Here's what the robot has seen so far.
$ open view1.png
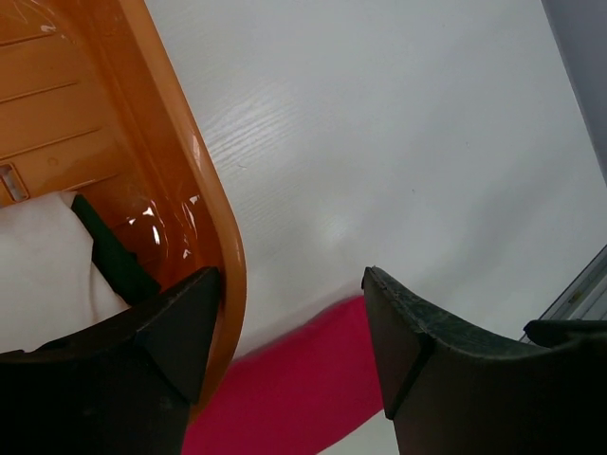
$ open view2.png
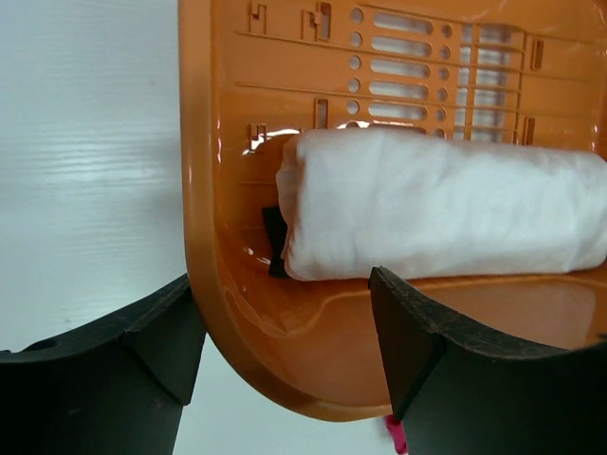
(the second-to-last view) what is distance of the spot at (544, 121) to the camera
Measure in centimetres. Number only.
45.4

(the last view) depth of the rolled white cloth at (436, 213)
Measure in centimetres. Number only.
23.1

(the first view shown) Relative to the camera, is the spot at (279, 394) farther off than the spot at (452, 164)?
no

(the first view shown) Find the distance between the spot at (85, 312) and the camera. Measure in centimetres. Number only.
20.2

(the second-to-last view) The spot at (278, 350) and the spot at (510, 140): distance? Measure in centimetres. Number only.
35.7

